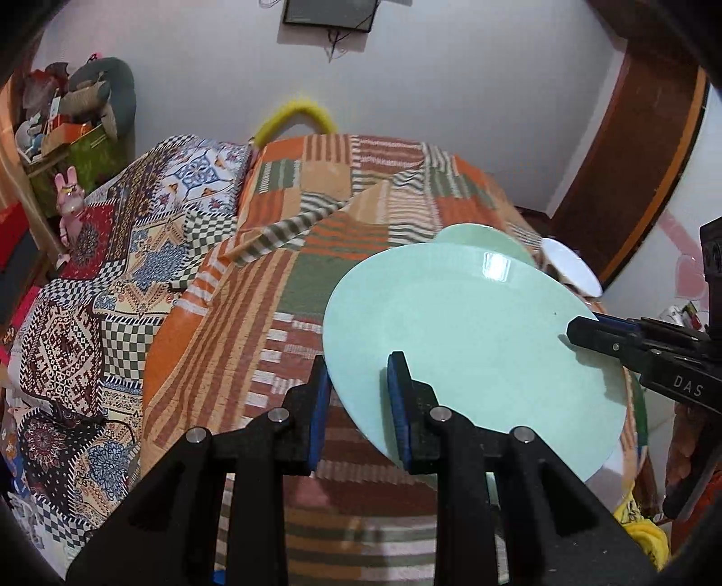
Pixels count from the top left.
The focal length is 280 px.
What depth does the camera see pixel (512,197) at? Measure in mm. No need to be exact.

About 1849 mm.

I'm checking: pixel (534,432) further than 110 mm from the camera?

No.

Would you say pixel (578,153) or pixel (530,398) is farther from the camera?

Pixel (578,153).

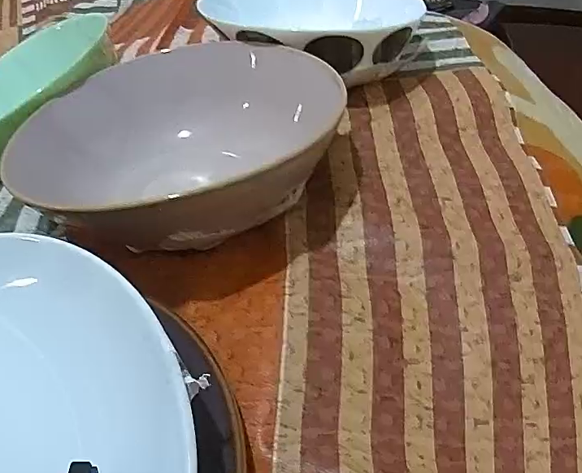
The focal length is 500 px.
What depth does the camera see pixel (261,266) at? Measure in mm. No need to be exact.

About 198 mm.

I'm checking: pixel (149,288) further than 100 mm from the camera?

Yes.

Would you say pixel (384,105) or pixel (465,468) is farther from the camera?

Pixel (384,105).

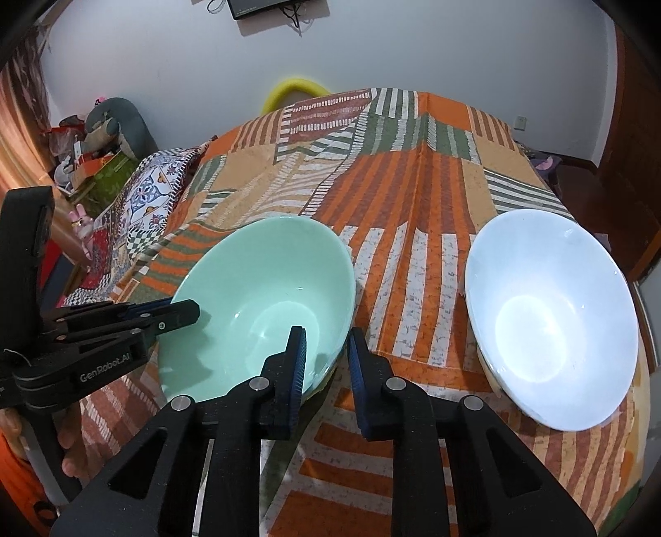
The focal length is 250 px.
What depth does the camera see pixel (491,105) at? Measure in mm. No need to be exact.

About 914 mm.

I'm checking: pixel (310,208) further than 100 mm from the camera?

Yes.

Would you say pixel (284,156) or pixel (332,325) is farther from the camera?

Pixel (284,156).

